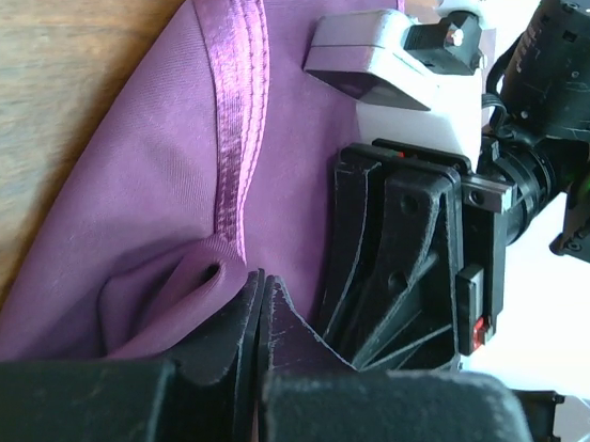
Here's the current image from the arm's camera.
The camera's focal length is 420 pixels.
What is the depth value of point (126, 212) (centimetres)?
10.2
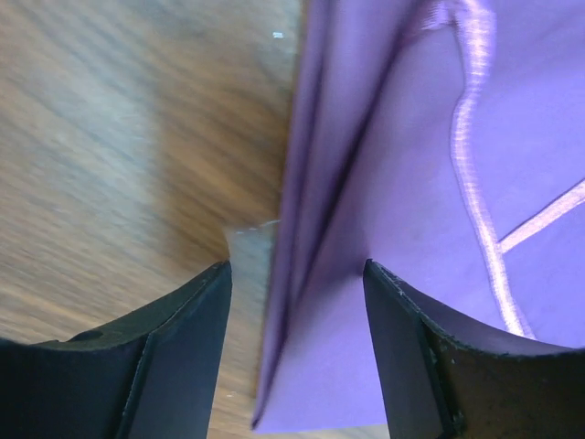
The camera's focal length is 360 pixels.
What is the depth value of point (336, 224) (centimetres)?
15.1
